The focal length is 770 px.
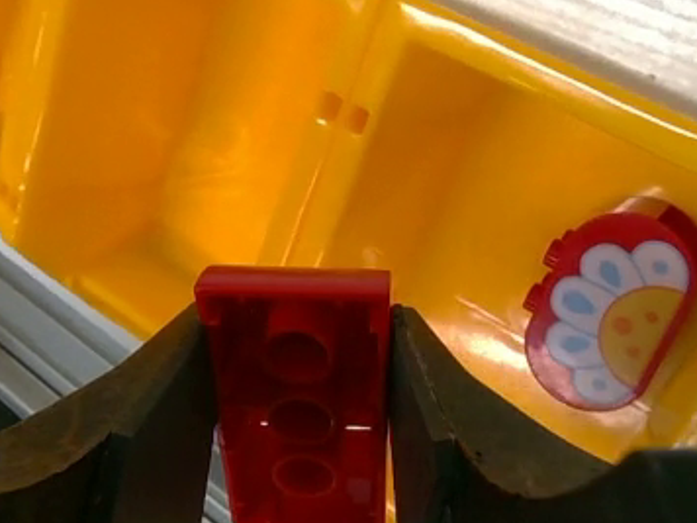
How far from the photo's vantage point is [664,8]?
9.15 inches

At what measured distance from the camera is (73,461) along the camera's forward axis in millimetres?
73

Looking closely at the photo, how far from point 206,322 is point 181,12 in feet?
0.642

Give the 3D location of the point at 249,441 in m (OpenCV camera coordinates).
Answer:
(-0.018, 0.032, 0.140)

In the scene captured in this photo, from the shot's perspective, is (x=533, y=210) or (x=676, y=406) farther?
(x=533, y=210)

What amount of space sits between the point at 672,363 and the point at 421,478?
0.166 metres

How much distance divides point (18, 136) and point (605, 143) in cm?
20.3

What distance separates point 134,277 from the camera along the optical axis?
32.7 cm

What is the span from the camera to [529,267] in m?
0.267

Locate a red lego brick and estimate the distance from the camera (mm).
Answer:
[300, 398], 134 mm

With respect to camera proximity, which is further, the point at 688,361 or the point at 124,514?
the point at 688,361

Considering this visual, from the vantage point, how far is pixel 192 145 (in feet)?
1.084

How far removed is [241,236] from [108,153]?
2.58 inches

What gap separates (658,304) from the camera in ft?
0.712

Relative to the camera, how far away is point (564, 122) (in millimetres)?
248

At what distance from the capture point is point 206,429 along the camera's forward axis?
0.422ft

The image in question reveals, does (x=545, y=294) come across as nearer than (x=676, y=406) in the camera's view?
No

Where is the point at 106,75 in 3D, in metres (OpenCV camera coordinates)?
(-0.089, -0.068, 0.277)
